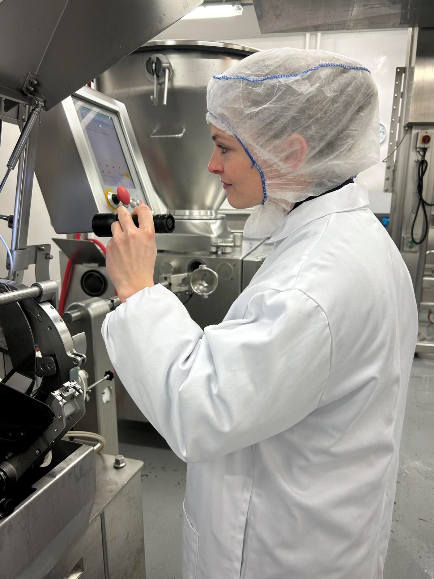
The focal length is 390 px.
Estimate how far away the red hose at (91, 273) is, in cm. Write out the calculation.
Endpoints: (62, 238), (62, 315)
Physical size ≈ 27.2 cm
Apparent size = 315 − 238 = 77 px
Depth = focal length × physical size / apparent size = 390 × 27.2 / 77 = 137.8 cm
